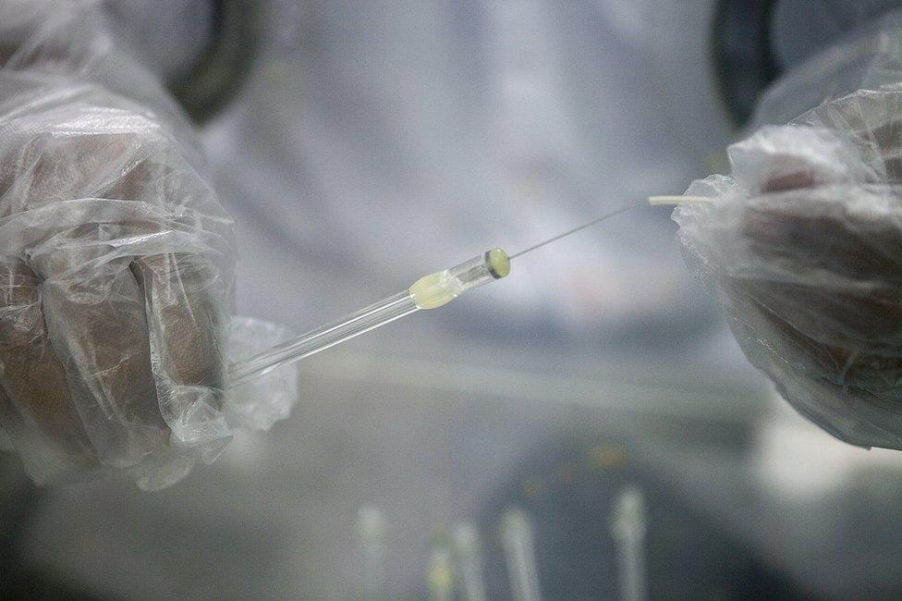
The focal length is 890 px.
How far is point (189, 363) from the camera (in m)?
0.25
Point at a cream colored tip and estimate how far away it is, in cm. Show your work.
Pixel: (676, 200)
Edge pixels: (648, 201), (710, 199)
Size in the image = √((710 - 648)² + (201 - 199)²) = 62 px
Real size ≈ 1.7 cm
Depth = focal length · real size / size in the image = 890 · 1.7 / 62 = 24.4 cm
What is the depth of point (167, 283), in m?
0.24
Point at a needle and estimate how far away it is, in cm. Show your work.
Pixel: (579, 228)
Edge pixels: (510, 257), (645, 201)
Size in the image = √((645 - 510)² + (257 - 201)²) = 146 px
Real size ≈ 4.2 cm
Depth = focal length · real size / size in the image = 890 · 4.2 / 146 = 25.6 cm
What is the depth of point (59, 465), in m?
0.26
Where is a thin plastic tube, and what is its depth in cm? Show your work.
Pixel: (325, 337)
Edge pixels: (229, 377), (412, 300)
Size in the image = √((412 - 229)² + (377 - 300)²) = 199 px
Real size ≈ 6.0 cm
Depth = focal length · real size / size in the image = 890 · 6.0 / 199 = 26.8 cm
